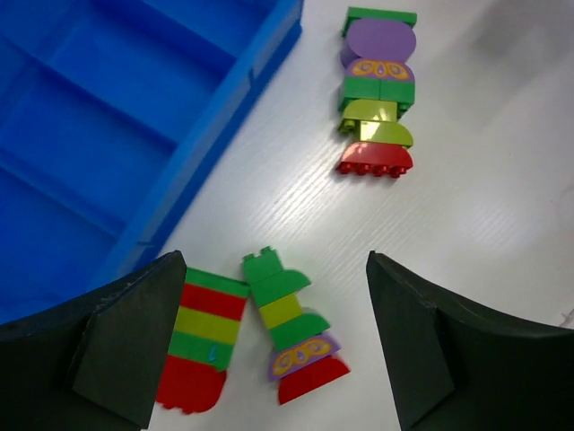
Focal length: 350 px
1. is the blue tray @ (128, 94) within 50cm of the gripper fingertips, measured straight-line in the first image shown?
yes
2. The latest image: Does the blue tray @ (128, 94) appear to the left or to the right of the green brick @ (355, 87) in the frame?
left
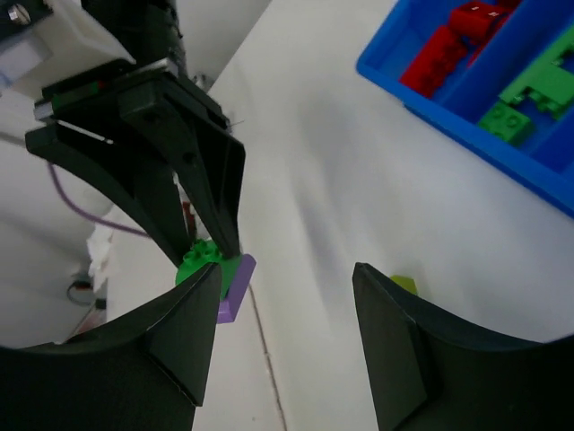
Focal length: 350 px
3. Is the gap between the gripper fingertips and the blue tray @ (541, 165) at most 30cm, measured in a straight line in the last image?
yes
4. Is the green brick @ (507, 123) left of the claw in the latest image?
no
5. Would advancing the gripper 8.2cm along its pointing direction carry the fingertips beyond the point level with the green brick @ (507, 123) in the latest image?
no
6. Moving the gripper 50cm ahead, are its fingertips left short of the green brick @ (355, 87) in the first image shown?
no
